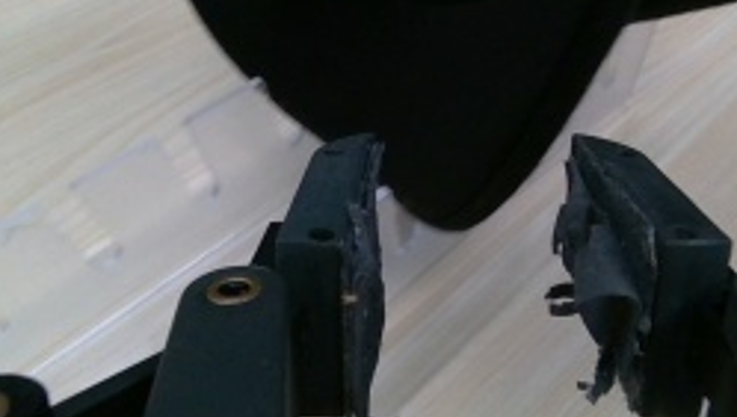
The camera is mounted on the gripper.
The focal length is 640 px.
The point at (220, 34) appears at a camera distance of 21 centimetres.
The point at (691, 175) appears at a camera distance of 27 centimetres.
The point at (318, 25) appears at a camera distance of 18 centimetres.
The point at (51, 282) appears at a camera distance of 21 centimetres.
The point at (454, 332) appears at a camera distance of 24 centimetres.
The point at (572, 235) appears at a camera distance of 10 centimetres.
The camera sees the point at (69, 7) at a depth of 36 centimetres.
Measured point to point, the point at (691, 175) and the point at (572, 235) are 20 centimetres apart.
